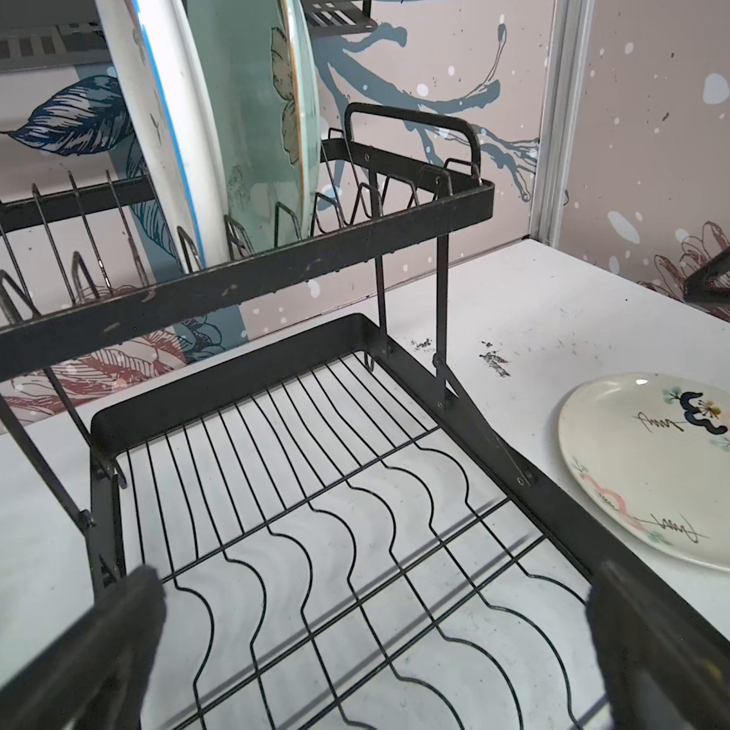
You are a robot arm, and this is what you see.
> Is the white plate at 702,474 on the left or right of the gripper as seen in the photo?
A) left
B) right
B) right
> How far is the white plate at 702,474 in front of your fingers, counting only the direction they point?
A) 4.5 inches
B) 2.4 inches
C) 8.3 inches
C) 8.3 inches
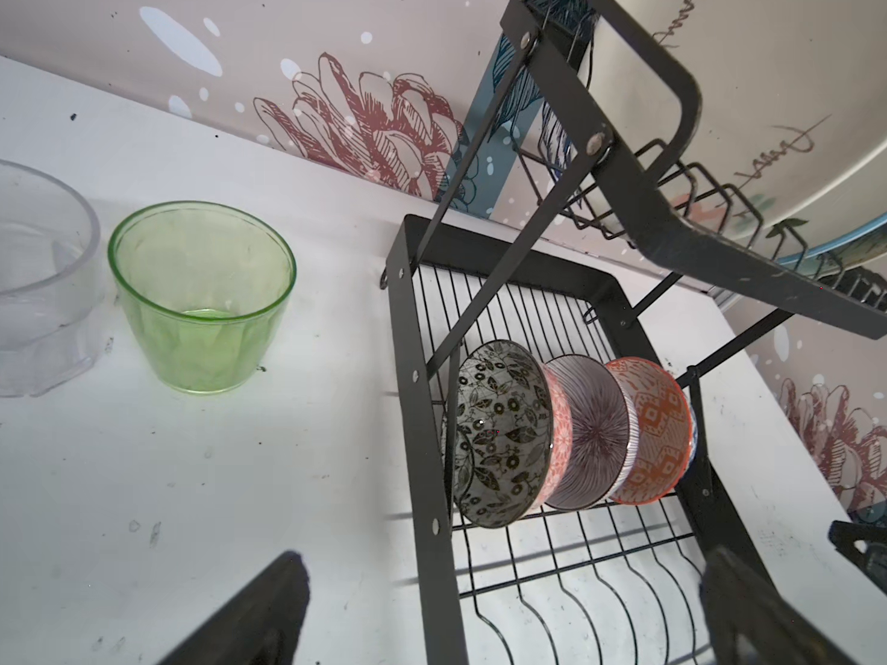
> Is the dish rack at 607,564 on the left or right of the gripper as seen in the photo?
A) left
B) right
B) right
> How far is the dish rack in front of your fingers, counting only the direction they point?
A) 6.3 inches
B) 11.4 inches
A) 6.3 inches
